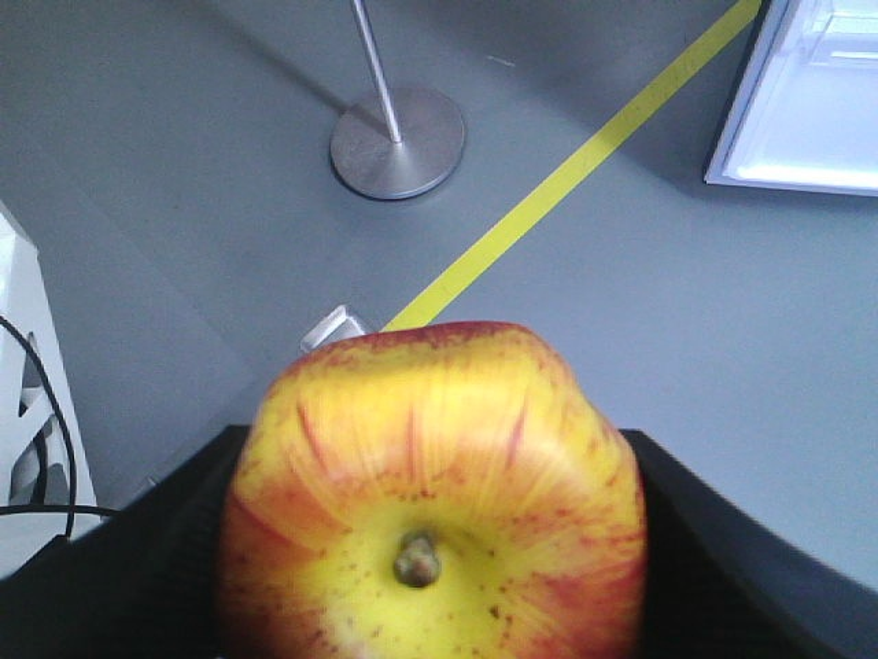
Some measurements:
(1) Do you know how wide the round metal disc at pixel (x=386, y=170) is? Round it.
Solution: My estimate is 28 cm.
